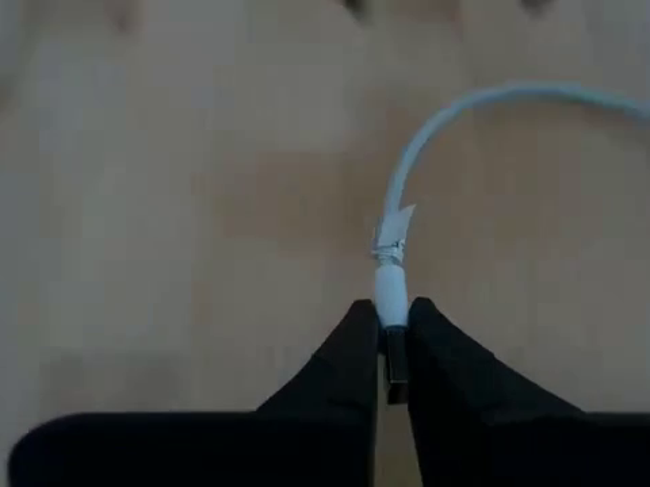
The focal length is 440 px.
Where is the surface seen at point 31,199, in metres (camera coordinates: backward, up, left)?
(-0.159, 0.016, 0.104)

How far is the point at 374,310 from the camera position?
0.10 meters

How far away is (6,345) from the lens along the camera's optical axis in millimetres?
138

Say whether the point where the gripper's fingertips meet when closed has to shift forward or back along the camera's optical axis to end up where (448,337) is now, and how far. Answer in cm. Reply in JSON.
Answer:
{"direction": "back", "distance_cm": 2.6}

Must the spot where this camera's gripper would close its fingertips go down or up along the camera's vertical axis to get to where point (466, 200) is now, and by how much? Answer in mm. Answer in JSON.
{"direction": "up", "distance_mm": 32}

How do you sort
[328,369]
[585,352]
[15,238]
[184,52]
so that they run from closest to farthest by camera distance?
[328,369] < [585,352] < [15,238] < [184,52]

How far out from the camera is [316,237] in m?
0.14

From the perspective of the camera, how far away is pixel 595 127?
0.446ft

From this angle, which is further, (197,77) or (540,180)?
(197,77)

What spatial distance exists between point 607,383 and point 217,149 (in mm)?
138

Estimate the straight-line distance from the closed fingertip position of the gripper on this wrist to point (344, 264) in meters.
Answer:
0.03

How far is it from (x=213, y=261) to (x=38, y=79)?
0.391 feet

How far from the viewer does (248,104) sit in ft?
0.53

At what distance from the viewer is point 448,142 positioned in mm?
143

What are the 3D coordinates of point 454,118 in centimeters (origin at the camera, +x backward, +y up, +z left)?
(-14.6, 4.2, -4.4)

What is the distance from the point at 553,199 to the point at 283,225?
83 millimetres

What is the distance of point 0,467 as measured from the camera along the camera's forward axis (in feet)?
0.41

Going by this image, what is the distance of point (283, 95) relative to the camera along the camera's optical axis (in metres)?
0.16

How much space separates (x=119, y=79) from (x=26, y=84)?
41mm

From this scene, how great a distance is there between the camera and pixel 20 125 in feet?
0.57

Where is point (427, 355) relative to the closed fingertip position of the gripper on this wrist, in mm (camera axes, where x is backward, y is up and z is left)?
(33, 0, -2)

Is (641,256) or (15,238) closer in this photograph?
(641,256)

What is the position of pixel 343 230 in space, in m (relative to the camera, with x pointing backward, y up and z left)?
(-0.136, 0.004, -0.006)

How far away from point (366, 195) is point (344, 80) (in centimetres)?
4.8

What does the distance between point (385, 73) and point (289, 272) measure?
0.265ft

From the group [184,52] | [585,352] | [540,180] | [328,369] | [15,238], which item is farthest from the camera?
[184,52]

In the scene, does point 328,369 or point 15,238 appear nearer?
point 328,369
